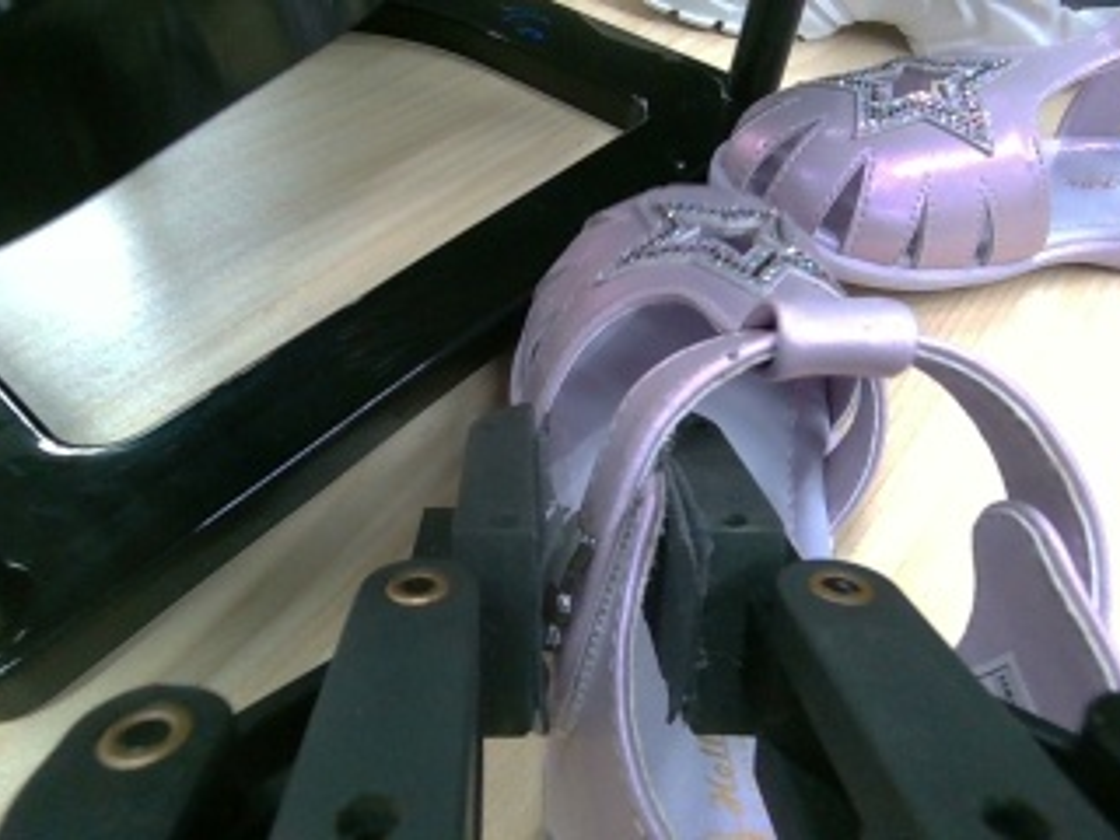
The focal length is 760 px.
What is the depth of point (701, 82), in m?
0.250
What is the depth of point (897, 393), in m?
0.184
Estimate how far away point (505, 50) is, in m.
0.269
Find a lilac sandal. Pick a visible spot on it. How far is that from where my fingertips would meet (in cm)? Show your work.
Where the fingertips would meet: at (579, 471), depth ≈ 11.4 cm
Lilac sandal: at (897, 155), depth ≈ 18.1 cm
Ahead = object depth - fingertip depth = 18.1 - 11.4 = 6.7 cm
Right of the fingertips ≈ 8.2 cm
Down from the fingertips ≈ -7.1 cm
Total distance = √(ahead² + right² + down²) = √(6.7² + 8.2² + (-7.1)²) = 12.7 cm
